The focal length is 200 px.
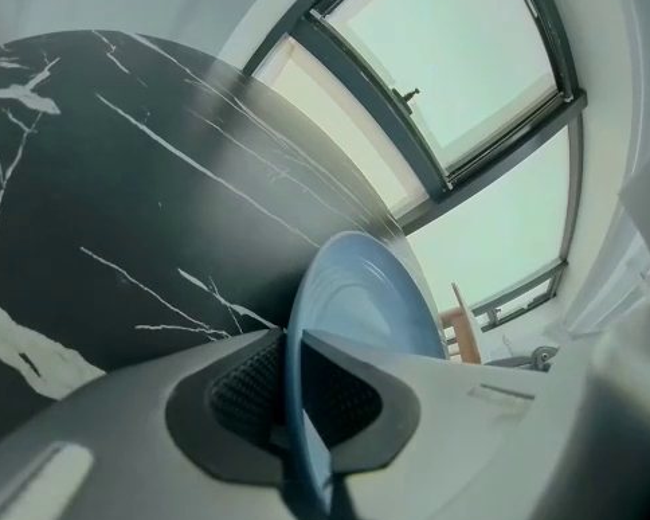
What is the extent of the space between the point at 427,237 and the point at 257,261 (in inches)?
46.85

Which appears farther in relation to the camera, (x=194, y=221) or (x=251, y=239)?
(x=251, y=239)

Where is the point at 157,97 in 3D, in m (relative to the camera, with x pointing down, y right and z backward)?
(-0.143, -0.143, -0.106)

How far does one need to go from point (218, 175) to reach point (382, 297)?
196 millimetres

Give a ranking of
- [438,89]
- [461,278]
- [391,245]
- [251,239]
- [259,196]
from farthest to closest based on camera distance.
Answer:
[461,278] → [438,89] → [391,245] → [259,196] → [251,239]

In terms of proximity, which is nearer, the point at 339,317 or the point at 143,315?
the point at 143,315

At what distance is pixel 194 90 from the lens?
0.486ft

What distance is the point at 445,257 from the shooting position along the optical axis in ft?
4.224

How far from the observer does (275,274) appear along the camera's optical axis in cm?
13.8

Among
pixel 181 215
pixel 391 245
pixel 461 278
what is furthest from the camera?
pixel 461 278

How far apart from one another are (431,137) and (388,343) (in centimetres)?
88.8

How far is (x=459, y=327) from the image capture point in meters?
0.879

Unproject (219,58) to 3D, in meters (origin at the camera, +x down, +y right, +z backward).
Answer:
(-0.386, -0.187, -0.241)

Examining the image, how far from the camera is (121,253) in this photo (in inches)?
2.56

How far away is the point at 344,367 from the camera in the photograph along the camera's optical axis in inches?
3.16

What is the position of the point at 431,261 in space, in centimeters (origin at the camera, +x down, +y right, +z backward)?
(2.0, 70.7, -131.5)

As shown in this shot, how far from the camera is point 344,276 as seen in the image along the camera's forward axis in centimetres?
17.5

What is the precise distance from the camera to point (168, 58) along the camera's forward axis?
0.434 ft

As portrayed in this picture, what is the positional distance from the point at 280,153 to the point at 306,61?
1.841 ft

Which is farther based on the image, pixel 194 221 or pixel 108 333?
pixel 194 221

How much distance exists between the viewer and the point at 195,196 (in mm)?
109

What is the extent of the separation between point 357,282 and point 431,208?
0.868 metres

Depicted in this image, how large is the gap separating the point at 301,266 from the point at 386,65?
0.804 m
